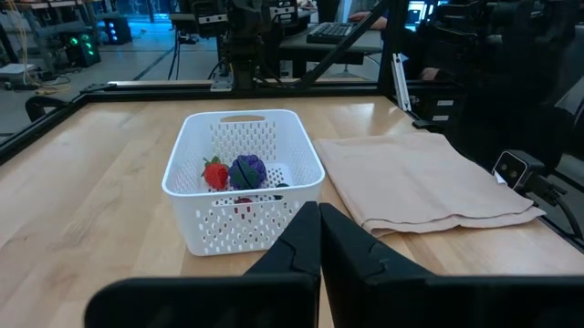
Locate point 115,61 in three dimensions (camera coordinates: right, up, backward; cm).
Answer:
(-224.0, 131.4, -366.5)

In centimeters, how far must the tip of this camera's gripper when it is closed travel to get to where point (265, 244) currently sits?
19.2

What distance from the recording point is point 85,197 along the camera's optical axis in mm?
369

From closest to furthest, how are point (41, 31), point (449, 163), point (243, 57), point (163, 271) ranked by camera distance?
1. point (163, 271)
2. point (449, 163)
3. point (243, 57)
4. point (41, 31)

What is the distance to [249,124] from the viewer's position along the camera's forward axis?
16.04 inches

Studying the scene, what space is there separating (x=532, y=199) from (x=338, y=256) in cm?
42.1

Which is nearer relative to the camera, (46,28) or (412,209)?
(412,209)

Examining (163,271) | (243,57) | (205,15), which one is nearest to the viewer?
(163,271)

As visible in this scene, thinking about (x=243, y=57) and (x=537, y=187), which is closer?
(x=537, y=187)

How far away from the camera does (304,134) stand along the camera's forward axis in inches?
13.29

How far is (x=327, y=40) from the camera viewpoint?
3.169ft

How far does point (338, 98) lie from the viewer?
2.305 ft

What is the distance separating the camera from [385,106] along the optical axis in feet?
2.184

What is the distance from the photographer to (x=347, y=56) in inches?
38.34

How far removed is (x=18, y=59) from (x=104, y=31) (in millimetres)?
1245

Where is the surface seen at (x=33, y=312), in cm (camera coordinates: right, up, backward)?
(-21.2, -11.9, -23.8)

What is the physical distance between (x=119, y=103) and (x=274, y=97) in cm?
34.3

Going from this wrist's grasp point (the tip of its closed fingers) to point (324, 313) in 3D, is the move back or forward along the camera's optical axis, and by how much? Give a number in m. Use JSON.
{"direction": "forward", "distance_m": 0.131}

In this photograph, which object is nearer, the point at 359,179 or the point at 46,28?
the point at 359,179

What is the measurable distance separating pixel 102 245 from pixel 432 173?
413 millimetres

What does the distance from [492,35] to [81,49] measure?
414.3 cm

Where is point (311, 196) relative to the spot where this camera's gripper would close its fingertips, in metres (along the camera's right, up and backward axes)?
(0.006, -0.008, -0.155)

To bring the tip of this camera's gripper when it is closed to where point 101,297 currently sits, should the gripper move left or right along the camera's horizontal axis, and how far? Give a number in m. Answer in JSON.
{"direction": "left", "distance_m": 0.033}

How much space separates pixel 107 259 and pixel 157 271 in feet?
0.183

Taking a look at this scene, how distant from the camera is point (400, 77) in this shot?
674mm

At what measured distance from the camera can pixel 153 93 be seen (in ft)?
2.207

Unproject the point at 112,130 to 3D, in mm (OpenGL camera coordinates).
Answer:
(-329, 64, -531)
